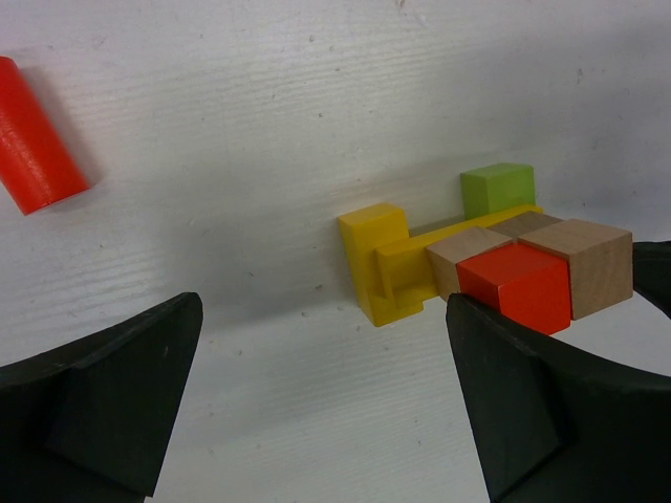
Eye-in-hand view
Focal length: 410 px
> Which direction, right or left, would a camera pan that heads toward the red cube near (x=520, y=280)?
right
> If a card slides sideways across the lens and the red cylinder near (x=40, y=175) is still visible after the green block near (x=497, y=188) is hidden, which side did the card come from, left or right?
right
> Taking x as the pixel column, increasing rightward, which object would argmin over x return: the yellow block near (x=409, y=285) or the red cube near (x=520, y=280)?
the yellow block
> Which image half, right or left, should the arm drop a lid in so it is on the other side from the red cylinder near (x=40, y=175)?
right
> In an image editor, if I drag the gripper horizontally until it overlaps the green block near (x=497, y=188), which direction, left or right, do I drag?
right
